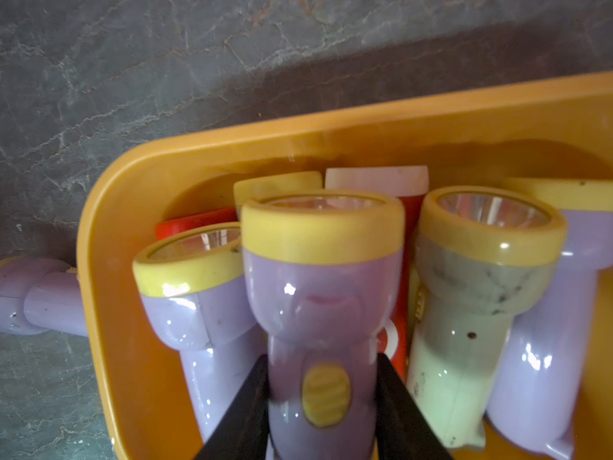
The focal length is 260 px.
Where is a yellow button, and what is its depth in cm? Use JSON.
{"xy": [326, 384], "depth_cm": 6.8}
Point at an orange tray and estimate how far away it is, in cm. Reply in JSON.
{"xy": [602, 125], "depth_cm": 9.0}
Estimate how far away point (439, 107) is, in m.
0.08
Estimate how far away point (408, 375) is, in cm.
12.9
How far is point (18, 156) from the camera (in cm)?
18.9
